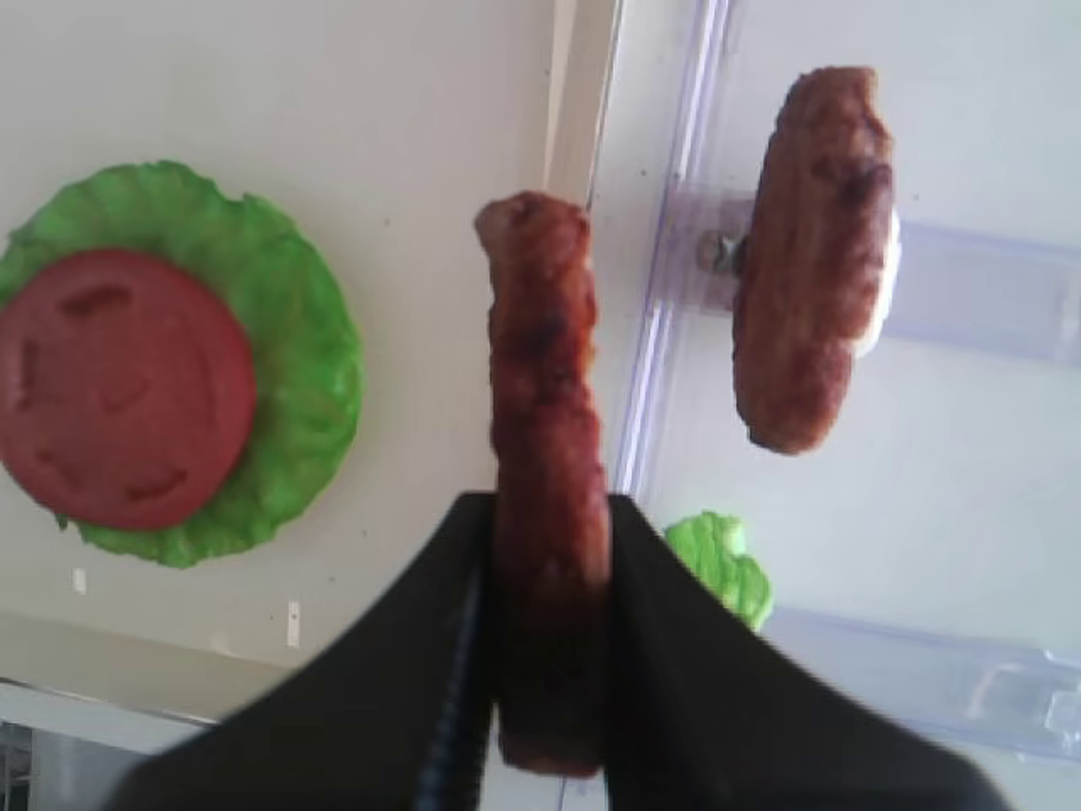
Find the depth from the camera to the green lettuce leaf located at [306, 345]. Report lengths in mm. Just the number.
242
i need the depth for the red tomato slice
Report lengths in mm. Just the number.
242
